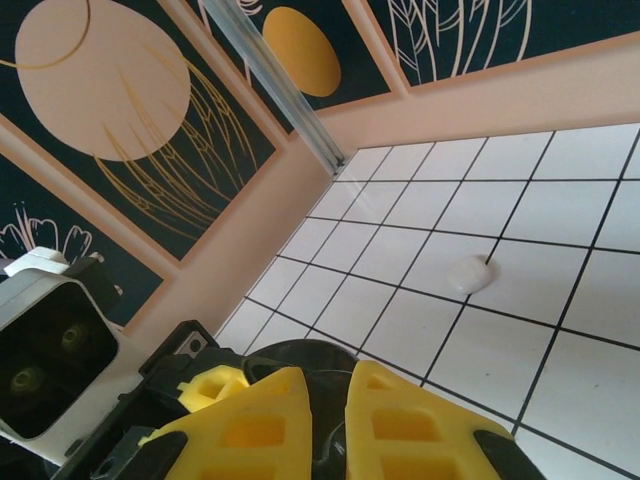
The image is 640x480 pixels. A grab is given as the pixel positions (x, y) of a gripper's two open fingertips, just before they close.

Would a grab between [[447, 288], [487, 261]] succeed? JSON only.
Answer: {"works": true}

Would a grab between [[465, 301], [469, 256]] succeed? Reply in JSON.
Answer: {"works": true}

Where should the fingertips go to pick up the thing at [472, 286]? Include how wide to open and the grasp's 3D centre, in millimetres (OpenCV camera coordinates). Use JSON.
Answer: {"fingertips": [[443, 290], [495, 263]], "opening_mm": 67, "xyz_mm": [178, 40, 469]}

